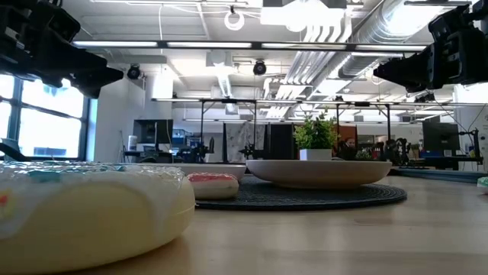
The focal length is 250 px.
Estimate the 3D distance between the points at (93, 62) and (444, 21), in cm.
50.9
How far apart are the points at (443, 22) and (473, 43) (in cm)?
9.5
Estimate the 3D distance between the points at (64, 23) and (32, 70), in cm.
9.0
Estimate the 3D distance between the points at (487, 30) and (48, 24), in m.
0.65
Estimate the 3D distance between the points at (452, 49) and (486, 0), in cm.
10.5
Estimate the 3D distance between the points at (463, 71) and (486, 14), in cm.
11.0
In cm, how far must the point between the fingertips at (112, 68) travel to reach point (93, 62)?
2.9
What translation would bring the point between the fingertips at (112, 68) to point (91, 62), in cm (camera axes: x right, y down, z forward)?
-1.4, 0.0, -2.8
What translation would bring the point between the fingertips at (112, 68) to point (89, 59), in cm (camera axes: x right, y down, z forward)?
-1.6, -0.3, -2.8
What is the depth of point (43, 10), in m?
0.35
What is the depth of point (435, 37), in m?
0.41
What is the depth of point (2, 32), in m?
0.27
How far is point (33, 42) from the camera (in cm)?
30.7
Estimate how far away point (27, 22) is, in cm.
30.5
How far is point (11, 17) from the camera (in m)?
0.29
